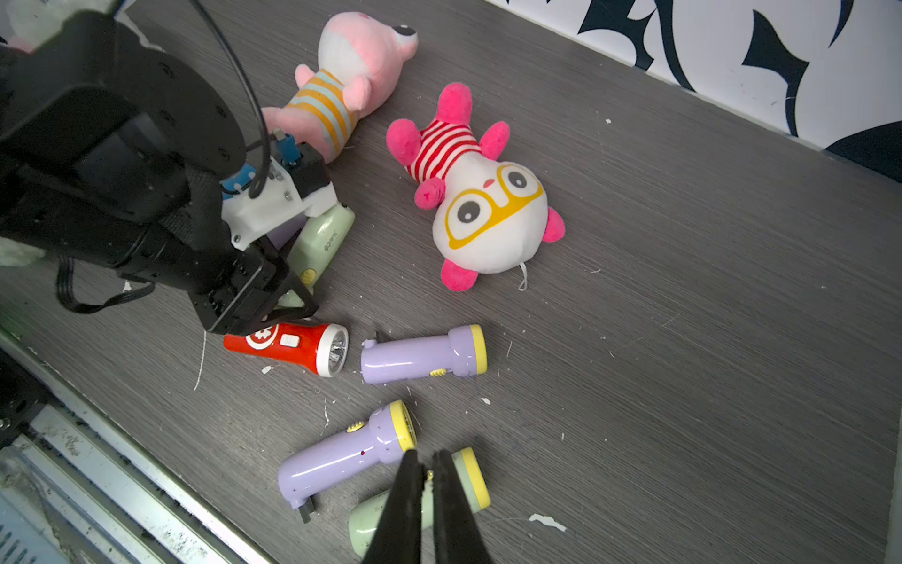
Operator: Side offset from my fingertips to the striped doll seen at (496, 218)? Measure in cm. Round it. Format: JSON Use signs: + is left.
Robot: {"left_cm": -5}
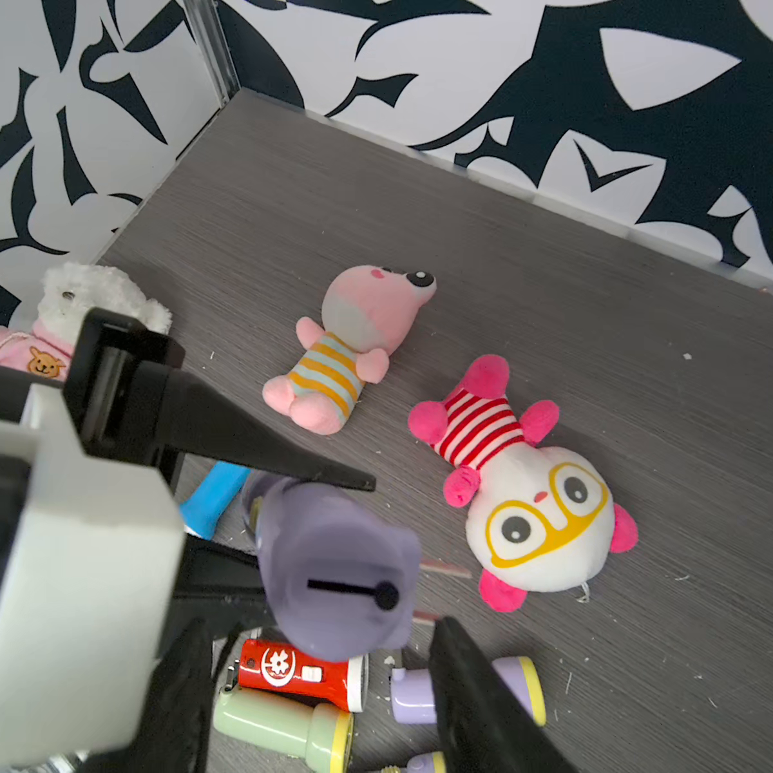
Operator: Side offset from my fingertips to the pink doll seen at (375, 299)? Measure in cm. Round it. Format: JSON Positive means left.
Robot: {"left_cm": -4}
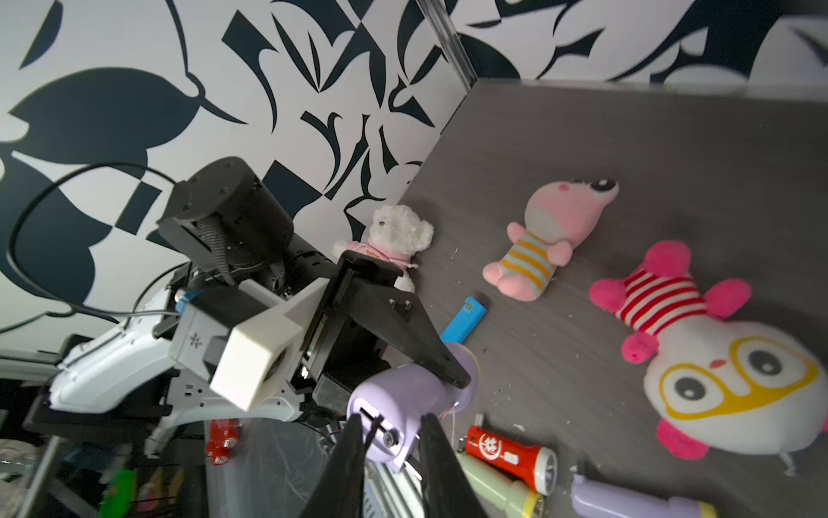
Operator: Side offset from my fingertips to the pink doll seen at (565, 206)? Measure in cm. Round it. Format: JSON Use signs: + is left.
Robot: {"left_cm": -23}
